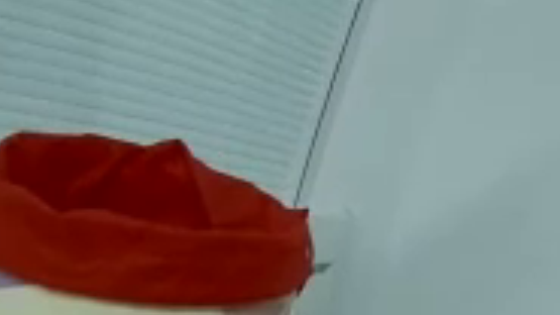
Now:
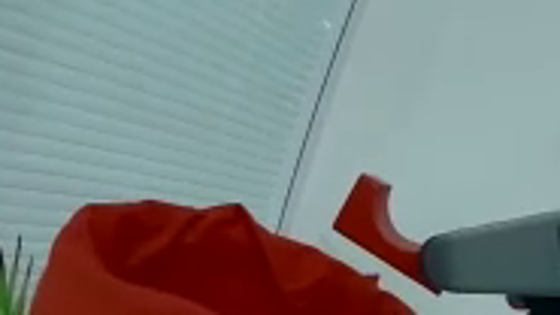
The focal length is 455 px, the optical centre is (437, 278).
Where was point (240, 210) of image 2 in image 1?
[180, 146]
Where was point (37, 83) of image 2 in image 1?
[57, 53]
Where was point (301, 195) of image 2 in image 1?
[321, 158]
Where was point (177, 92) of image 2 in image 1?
[192, 60]
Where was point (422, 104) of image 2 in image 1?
[452, 72]
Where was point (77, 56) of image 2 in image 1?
[93, 27]
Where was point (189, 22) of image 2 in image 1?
out of view
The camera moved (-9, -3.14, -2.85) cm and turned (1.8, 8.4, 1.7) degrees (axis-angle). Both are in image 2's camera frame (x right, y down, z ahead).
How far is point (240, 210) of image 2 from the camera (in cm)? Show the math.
Match in image 1: (180, 146)
Lens distortion: too large to triangulate
Depth by eye ≈ 29.1 cm
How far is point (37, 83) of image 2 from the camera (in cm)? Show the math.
Match in image 1: (57, 53)
Lens distortion: too large to triangulate
Depth by eye ≈ 41.7 cm
